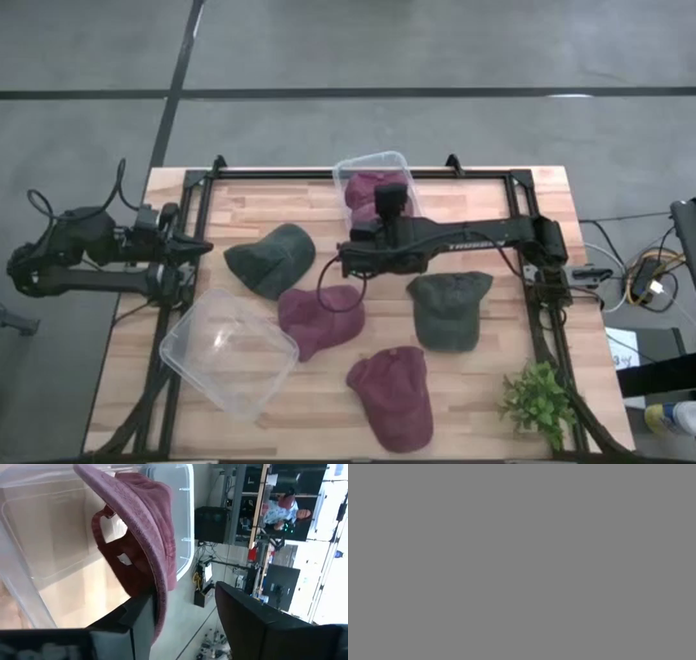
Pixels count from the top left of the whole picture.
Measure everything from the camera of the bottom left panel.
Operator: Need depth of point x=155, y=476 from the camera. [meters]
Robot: 0.284 meters
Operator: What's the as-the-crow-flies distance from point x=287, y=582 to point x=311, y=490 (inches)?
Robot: 83.1 inches
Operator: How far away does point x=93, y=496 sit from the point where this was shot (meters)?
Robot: 0.292 meters
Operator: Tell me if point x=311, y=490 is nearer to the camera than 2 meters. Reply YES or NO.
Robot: NO
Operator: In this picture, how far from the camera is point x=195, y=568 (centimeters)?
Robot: 307.1 centimeters
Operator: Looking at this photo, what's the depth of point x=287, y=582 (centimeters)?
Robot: 271.4 centimeters
